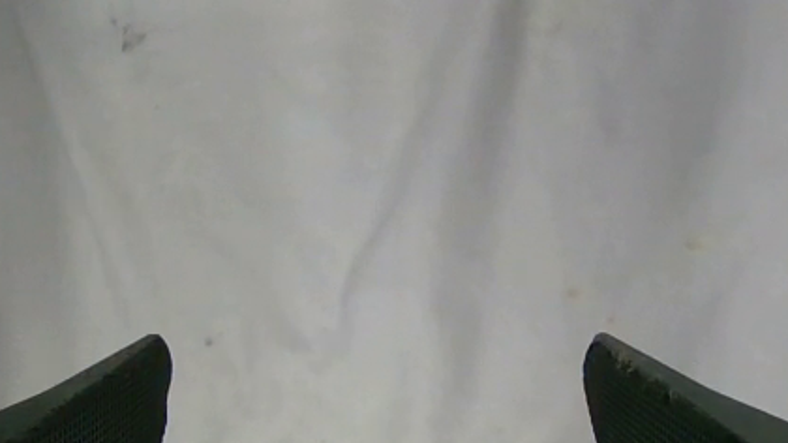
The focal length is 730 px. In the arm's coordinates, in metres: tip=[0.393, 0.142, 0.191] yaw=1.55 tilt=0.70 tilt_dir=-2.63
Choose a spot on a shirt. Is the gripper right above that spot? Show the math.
Shirt: at (447, 147)
Where the gripper would land: (548, 202)
Offset right in the image: about -0.043 m
Offset up in the image: about 0.021 m
Image right, in the arm's axes = (cos(yaw), sin(yaw)) = (cos(1.55), sin(1.55)) = (0.021, 1.000)
Image up, in the arm's axes = (-sin(yaw), cos(yaw)) = (-1.000, 0.021)
Move = offset right * image right + offset up * image up = -0.043 * (0.021, 1.000) + 0.021 * (-1.000, 0.021) = (-0.022, -0.043) m
Target = tip + move = (0.393, 0.142) + (-0.022, -0.043) = (0.371, 0.099) m
Distance to move = sqrt((-0.022)^2 + (-0.043)^2) = 0.048 m
Lined up (within 0.02 m)? 0.048 >= 0.02, so no
